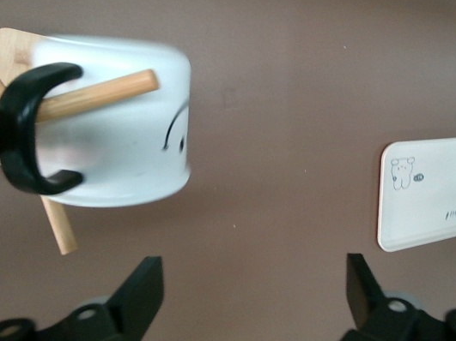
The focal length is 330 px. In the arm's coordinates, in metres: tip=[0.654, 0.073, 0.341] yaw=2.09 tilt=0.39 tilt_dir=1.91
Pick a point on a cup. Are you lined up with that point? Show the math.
Cup: pixel (117, 154)
Going straight down, the gripper lands at: (180, 149)
Offset right in the image ≈ -0.062 m
Offset up in the image ≈ 0.051 m
Image right, in the arm's axes = (cos(yaw), sin(yaw)) = (cos(2.09), sin(2.09)) = (-0.496, 0.868)
Image up, in the arm's axes = (-sin(yaw), cos(yaw)) = (-0.868, -0.496)
Move = offset right × image right + offset up × image up = -0.062 × (-0.496, 0.868) + 0.051 × (-0.868, -0.496) = (-0.014, -0.079) m
Goal = tip + move = (0.654, 0.073) + (-0.014, -0.079) = (0.640, -0.006) m
Distance to move = √((-0.014)² + (-0.079)²) = 0.080 m
Lined up (within 0.02 m)? 0.080 ≥ 0.02, so no
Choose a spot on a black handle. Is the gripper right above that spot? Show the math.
Black handle: pixel (26, 92)
Going straight down, the gripper lands at: (180, 149)
Offset right in the image ≈ -0.092 m
Offset up in the image ≈ 0.087 m
Image right, in the arm's axes = (cos(yaw), sin(yaw)) = (cos(2.09), sin(2.09)) = (-0.496, 0.868)
Image up, in the arm's axes = (-sin(yaw), cos(yaw)) = (-0.868, -0.496)
Move = offset right × image right + offset up × image up = -0.092 × (-0.496, 0.868) + 0.087 × (-0.868, -0.496) = (-0.030, -0.123) m
Goal = tip + move = (0.654, 0.073) + (-0.030, -0.123) = (0.624, -0.050) m
Distance to move = √((-0.030)² + (-0.123)²) = 0.127 m
Lined up (within 0.02 m)? 0.127 ≥ 0.02, so no
